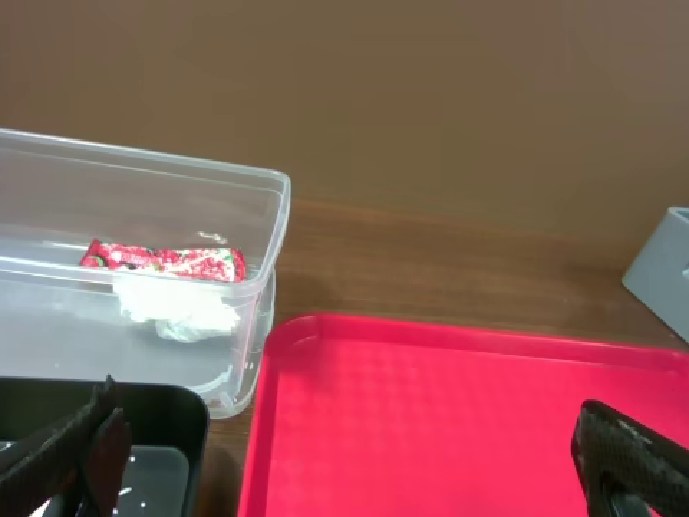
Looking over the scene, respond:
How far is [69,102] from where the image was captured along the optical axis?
0.536 metres

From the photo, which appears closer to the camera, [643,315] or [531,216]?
[643,315]

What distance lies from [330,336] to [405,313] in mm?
85

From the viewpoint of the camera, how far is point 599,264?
58.5cm

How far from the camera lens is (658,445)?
0.071 meters

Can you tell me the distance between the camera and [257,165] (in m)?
0.586

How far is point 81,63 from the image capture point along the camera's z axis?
0.516m

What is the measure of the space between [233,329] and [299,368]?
0.088 metres

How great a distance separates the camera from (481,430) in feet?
1.051

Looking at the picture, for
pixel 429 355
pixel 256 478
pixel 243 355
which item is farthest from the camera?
pixel 429 355

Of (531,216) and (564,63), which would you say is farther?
(531,216)

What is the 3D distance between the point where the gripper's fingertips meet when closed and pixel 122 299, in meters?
0.195

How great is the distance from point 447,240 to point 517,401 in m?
0.258

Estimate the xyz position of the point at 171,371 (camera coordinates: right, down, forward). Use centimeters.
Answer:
(-11.3, 7.4, 30.5)

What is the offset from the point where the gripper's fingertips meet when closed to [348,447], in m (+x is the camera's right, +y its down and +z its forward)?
(0.002, 0.084, 0.195)

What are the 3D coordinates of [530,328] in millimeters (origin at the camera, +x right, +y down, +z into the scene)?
(177, 66, 440)

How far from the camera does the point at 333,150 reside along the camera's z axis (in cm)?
58.2

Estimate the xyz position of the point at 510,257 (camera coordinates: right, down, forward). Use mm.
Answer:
(200, -1, 558)

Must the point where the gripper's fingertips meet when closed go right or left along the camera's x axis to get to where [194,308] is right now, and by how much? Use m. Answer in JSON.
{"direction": "left", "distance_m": 0.083}

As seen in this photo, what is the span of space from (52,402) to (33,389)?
1.2cm

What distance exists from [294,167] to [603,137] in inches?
15.71

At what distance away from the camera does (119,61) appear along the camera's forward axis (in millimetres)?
516

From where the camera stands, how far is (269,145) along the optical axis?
1.884ft

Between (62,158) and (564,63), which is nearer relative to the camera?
(62,158)

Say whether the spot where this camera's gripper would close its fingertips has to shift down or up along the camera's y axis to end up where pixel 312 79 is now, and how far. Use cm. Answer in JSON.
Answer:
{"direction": "up", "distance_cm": 24.0}

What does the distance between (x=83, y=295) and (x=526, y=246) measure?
510 millimetres

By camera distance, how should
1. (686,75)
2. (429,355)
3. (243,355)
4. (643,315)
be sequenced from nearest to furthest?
(243,355)
(429,355)
(643,315)
(686,75)
